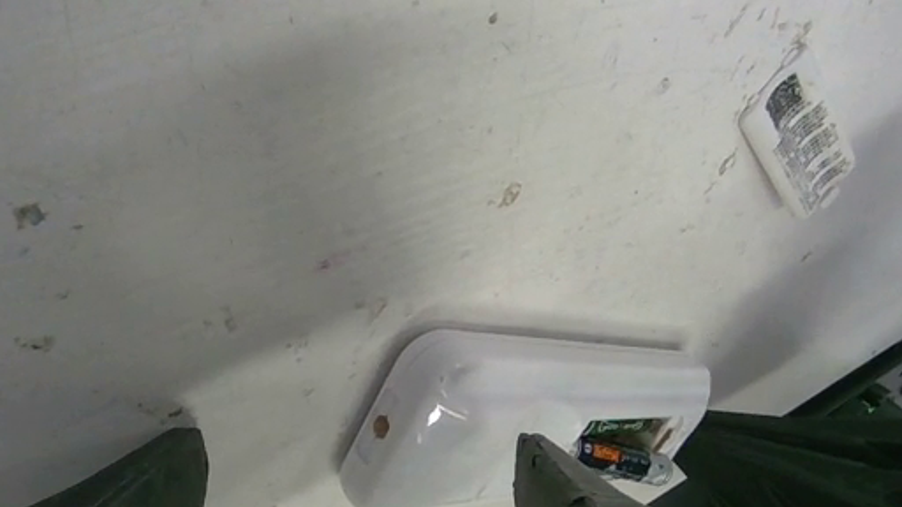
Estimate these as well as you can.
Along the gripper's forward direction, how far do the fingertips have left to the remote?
2.0cm.

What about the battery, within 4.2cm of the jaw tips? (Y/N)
N.

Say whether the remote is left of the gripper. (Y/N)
N.

